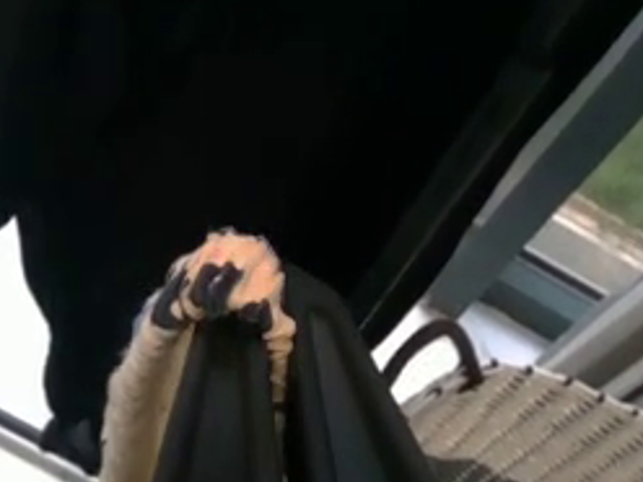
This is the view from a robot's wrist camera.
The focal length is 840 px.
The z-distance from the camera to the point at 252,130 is 41.3 cm.
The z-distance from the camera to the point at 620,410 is 75.4 cm.
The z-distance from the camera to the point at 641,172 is 122.9 cm.
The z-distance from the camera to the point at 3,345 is 97.7 cm.
